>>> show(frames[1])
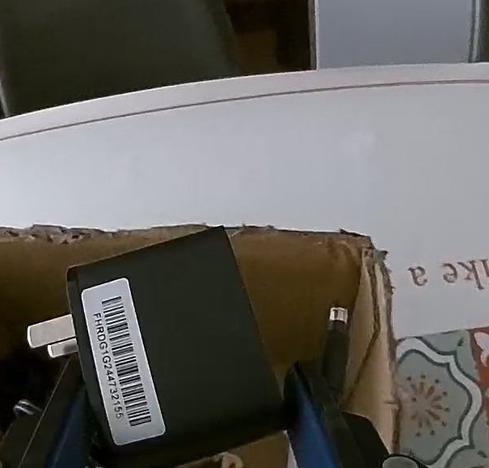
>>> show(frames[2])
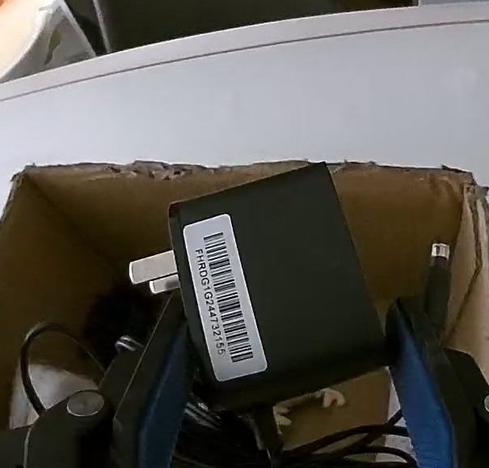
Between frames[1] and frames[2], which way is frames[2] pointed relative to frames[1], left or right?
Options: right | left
left
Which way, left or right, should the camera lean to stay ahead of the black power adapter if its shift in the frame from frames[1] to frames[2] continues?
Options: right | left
right
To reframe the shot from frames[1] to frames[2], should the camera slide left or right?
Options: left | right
left
